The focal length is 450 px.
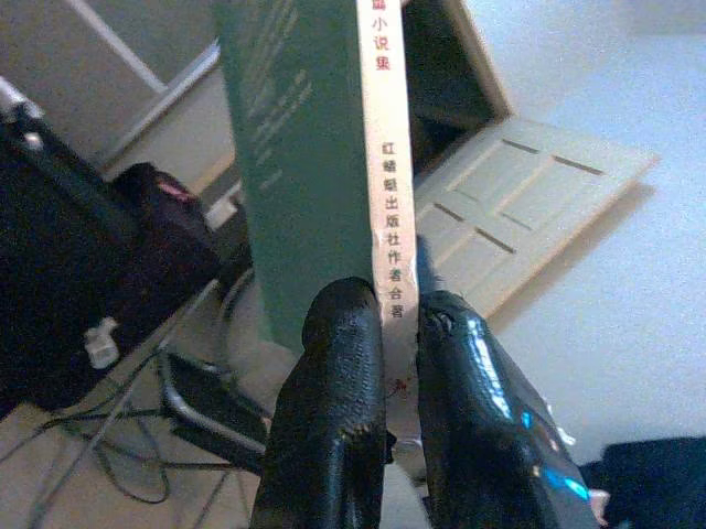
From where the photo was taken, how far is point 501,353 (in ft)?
0.24

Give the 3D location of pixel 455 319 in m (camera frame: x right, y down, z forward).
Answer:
(0.018, 0.010, 0.082)

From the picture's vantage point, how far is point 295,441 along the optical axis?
0.06m

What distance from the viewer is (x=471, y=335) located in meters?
0.08

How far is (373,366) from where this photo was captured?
0.225 feet

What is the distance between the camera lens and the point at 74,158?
86.6 centimetres

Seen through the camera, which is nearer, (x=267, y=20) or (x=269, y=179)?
(x=267, y=20)

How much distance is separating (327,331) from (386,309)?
0.69 inches

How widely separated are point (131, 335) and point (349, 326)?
3.552 ft

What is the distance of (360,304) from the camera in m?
0.08

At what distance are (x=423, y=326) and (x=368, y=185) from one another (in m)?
0.03

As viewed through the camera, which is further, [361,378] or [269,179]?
[269,179]

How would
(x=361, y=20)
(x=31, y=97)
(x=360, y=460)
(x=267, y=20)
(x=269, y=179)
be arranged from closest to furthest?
(x=360, y=460) < (x=361, y=20) < (x=267, y=20) < (x=269, y=179) < (x=31, y=97)

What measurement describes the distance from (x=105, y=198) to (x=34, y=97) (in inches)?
9.96

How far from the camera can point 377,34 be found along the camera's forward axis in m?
0.08

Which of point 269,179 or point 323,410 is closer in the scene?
point 323,410

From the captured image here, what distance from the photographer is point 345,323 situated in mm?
74

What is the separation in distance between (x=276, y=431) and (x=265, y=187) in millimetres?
152

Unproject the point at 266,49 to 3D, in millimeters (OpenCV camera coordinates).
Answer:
(-33, -80, 164)

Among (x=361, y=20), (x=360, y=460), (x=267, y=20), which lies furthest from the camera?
(x=267, y=20)

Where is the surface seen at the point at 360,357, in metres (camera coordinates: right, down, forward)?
(0.001, 0.014, 0.068)

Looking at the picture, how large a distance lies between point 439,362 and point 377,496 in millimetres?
22

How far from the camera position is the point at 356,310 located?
7.7 cm
